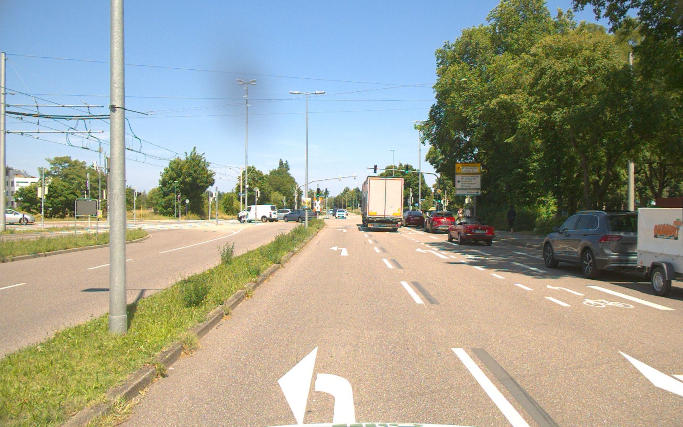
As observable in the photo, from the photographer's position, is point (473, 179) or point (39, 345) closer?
point (39, 345)

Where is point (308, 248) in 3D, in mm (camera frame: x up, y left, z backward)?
(-1456, 1523, -22777)

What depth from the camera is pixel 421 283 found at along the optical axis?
12.2 m

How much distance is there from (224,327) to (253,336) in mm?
606

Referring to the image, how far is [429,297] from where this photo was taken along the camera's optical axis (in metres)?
10.3

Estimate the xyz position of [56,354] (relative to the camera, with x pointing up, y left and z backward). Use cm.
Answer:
(-130, 275, -542)

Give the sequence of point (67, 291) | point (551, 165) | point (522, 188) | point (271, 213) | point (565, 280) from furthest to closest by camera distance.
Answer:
point (271, 213)
point (522, 188)
point (551, 165)
point (565, 280)
point (67, 291)

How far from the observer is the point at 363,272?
14.3 metres

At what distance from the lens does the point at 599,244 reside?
13.8 metres

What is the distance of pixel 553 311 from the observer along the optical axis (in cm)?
907

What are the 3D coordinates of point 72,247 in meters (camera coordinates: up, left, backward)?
(-1.37, 10.58, -22.14)

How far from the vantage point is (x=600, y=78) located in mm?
27943

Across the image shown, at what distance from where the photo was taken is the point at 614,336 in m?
7.27

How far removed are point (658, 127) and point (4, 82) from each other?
35.9 metres

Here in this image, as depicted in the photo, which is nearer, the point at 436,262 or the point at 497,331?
the point at 497,331

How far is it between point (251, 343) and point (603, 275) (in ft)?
33.9

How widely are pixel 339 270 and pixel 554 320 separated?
703 cm

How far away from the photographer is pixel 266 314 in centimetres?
846

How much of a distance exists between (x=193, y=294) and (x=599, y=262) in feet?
32.8

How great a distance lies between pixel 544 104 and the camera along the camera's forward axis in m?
29.6

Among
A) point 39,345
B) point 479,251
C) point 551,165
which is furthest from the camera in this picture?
point 551,165

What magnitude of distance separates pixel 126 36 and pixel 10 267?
40.9ft

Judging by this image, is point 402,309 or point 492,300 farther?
point 492,300
